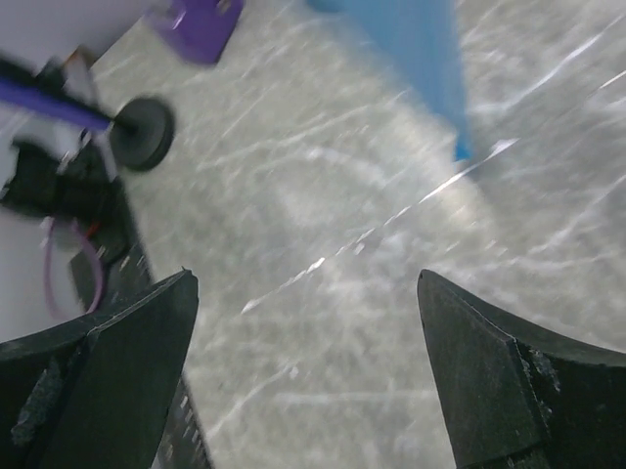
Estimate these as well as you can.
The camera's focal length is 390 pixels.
- farther one between the spot at pixel <164, 125> and the spot at pixel <556, 432>: the spot at pixel <164, 125>
- the spot at pixel <105, 65> range from camera: 620 millimeters
- sensor-to-spot at pixel <317, 118> distance: 436 millimeters
